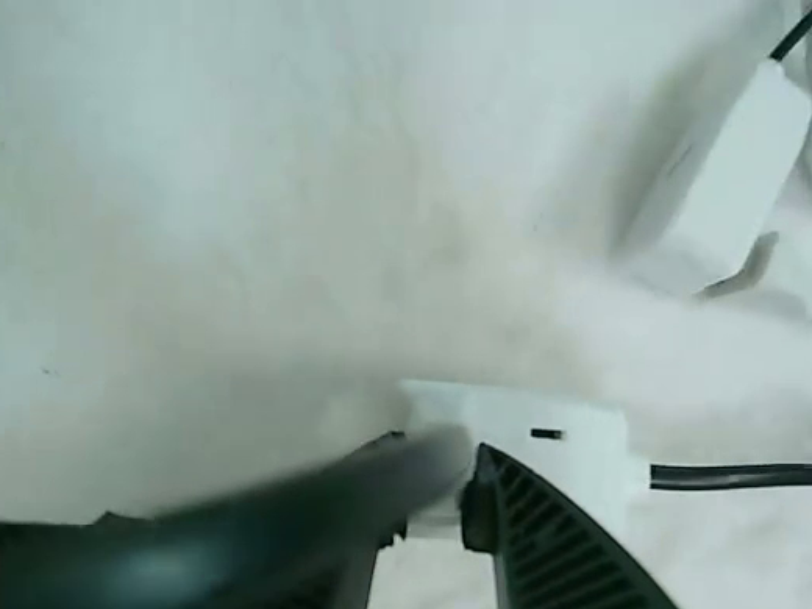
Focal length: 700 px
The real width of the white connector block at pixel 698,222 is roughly 2.6 centimeters.
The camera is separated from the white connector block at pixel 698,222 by 15.0 centimeters.
